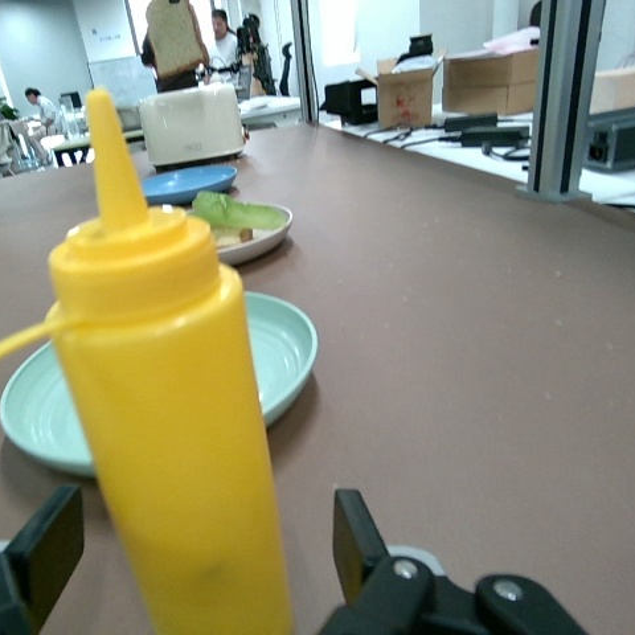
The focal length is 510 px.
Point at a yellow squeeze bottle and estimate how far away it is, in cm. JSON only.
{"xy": [155, 349], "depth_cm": 10.2}
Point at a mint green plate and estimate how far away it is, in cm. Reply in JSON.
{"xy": [37, 413], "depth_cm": 30.7}
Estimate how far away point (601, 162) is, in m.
0.66
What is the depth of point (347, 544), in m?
0.13
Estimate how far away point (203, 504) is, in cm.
12.1
